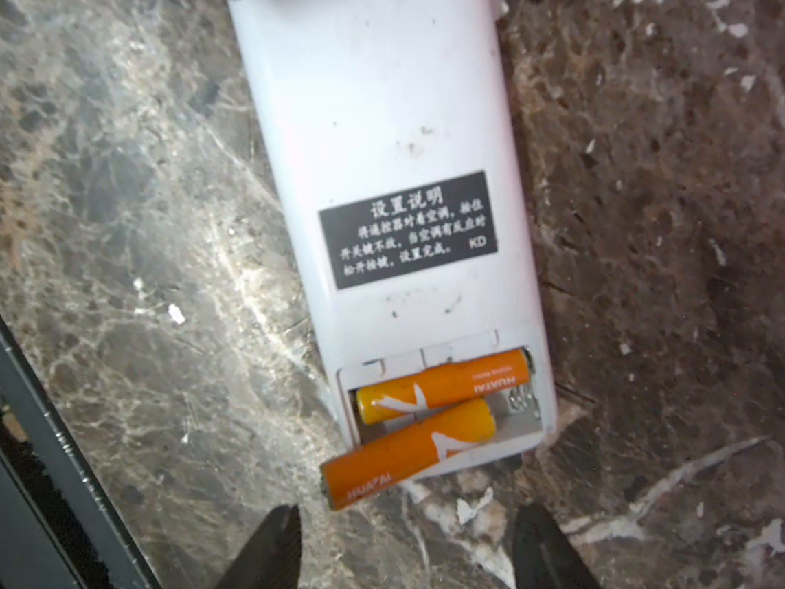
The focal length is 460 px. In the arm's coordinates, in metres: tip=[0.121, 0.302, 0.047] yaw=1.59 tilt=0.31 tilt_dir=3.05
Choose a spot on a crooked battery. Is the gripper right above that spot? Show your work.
Crooked battery: pixel (405, 453)
Going straight down, the gripper lands at: (396, 494)
Offset right in the picture: about 0.002 m
Offset up in the picture: about 0.008 m
Picture right, in the arm's axes = (cos(yaw), sin(yaw)) = (cos(1.59), sin(1.59)) = (-0.019, 1.000)
Picture up, in the arm's axes = (-sin(yaw), cos(yaw)) = (-1.000, -0.019)
Move = offset right * picture right + offset up * picture up = 0.002 * (-0.019, 1.000) + 0.008 * (-1.000, -0.019) = (-0.008, 0.002) m
Target = tip + move = (0.121, 0.302) + (-0.008, 0.002) = (0.113, 0.304) m
Distance to move = sqrt((-0.008)^2 + 0.002^2) = 0.008 m
Lined up (within 0.02 m)? 0.008 < 0.02, so yes
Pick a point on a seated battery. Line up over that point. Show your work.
Seated battery: pixel (441, 387)
Going straight down, the gripper lands at: (396, 494)
Offset right in the picture: about 0.010 m
Offset up in the picture: about 0.021 m
Picture right, in the arm's axes = (cos(yaw), sin(yaw)) = (cos(1.59), sin(1.59)) = (-0.019, 1.000)
Picture up, in the arm's axes = (-sin(yaw), cos(yaw)) = (-1.000, -0.019)
Move = offset right * picture right + offset up * picture up = 0.010 * (-0.019, 1.000) + 0.021 * (-1.000, -0.019) = (-0.021, 0.010) m
Target = tip + move = (0.121, 0.302) + (-0.021, 0.010) = (0.100, 0.312) m
Distance to move = sqrt((-0.021)^2 + 0.010^2) = 0.023 m
Lined up to begin with (within 0.02 m)? 0.023 >= 0.02, so no
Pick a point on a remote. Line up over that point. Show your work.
Remote: pixel (391, 90)
Going straight down, the gripper lands at: (396, 494)
Offset right in the picture: about 0.000 m
Offset up in the picture: about 0.083 m
Picture right, in the arm's axes = (cos(yaw), sin(yaw)) = (cos(1.59), sin(1.59)) = (-0.019, 1.000)
Picture up, in the arm's axes = (-sin(yaw), cos(yaw)) = (-1.000, -0.019)
Move = offset right * picture right + offset up * picture up = 0.000 * (-0.019, 1.000) + 0.083 * (-1.000, -0.019) = (-0.083, -0.002) m
Target = tip + move = (0.121, 0.302) + (-0.083, -0.002) = (0.038, 0.300) m
Distance to move = sqrt((-0.083)^2 + (-0.002)^2) = 0.083 m
Lined up to begin with (within 0.02 m)? 0.083 >= 0.02, so no
